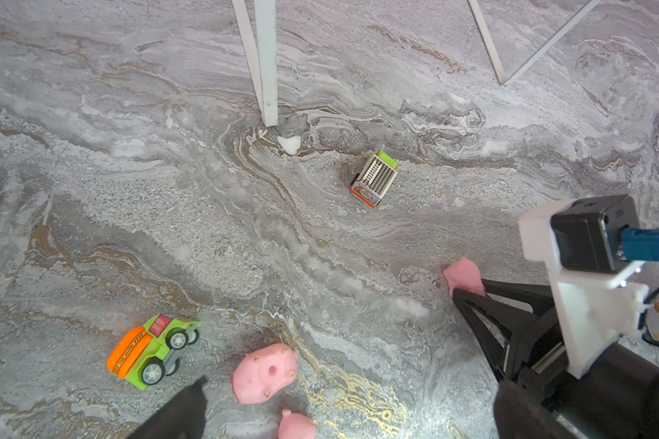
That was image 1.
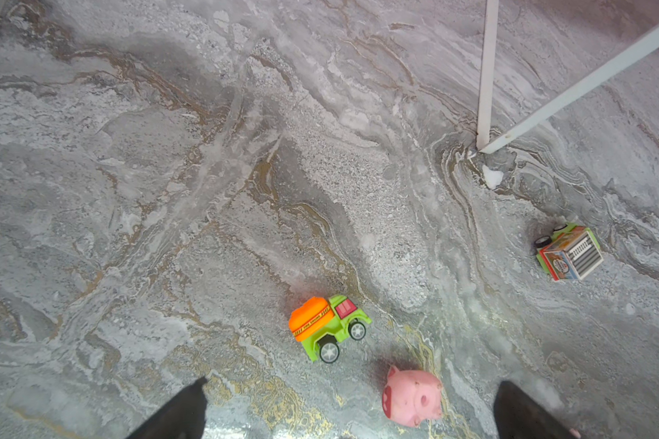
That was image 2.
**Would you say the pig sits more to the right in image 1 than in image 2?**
No

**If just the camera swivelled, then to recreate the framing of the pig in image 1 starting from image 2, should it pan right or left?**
Right

